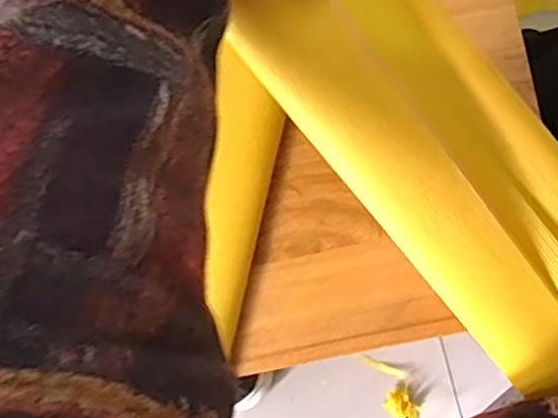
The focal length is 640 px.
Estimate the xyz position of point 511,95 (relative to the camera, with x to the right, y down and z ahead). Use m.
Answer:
(0.141, -0.069, 0.368)

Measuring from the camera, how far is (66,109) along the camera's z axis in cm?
21.8

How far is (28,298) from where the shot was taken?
19.4 cm

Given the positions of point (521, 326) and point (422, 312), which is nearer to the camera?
point (521, 326)

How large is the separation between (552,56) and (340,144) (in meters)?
0.219

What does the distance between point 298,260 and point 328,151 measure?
9.7cm

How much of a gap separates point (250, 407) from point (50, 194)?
687 mm

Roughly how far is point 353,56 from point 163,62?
6.06 inches

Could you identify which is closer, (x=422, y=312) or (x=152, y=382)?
(x=152, y=382)

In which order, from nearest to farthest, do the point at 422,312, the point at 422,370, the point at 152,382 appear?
the point at 152,382 < the point at 422,312 < the point at 422,370

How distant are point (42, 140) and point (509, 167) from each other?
0.261 metres

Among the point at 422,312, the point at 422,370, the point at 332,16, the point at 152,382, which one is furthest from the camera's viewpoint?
the point at 422,370

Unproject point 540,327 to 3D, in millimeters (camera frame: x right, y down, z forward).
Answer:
(157, 73, 371)

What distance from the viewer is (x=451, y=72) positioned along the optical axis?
37.3 cm

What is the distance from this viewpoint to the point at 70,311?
19.8 centimetres

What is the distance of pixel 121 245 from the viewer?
21.4 cm

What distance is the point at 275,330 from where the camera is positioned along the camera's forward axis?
0.433m

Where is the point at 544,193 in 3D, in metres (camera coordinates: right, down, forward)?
(0.161, -0.008, 0.369)

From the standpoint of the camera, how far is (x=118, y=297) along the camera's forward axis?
8.33 inches

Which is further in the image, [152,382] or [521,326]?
[521,326]

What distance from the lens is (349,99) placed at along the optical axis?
366 millimetres

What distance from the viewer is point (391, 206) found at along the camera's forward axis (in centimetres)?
37.2

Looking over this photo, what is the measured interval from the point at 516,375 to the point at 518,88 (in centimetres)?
19.0
